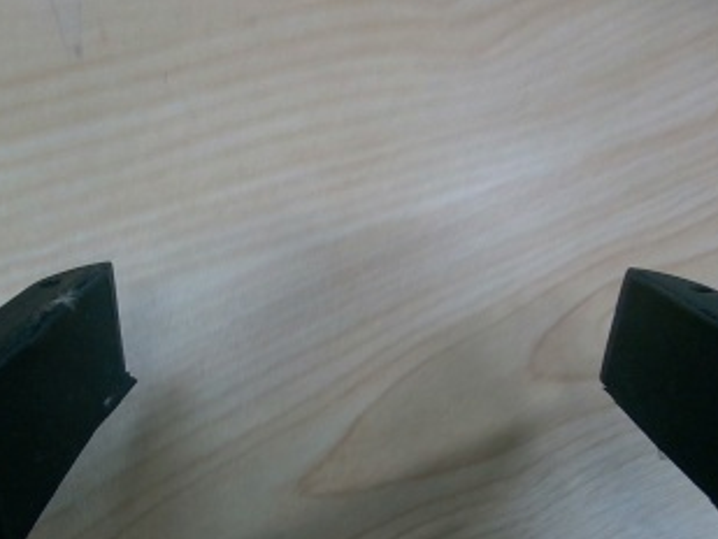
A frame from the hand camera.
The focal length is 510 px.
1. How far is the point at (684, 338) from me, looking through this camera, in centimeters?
7.8 cm from the camera.
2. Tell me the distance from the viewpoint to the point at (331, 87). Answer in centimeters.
Approximately 15.2 cm.
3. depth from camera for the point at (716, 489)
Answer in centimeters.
I'd say 7.5 cm.
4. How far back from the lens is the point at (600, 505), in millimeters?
Approximately 107 mm.
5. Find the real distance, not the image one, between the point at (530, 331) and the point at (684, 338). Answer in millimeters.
About 46 mm apart.
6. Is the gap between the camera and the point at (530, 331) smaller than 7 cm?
no
